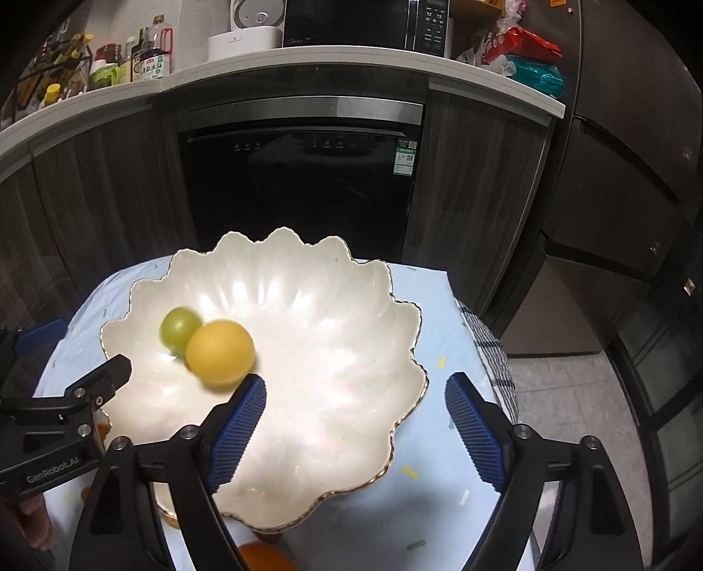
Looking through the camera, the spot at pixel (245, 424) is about 8.9 cm away.
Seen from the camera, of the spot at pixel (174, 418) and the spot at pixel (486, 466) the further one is the spot at pixel (174, 418).
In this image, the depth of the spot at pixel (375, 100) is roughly 45.2 cm.
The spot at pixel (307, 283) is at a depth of 29.3 cm.
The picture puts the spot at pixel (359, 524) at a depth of 14.7 cm.
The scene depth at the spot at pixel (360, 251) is 72.3 cm.
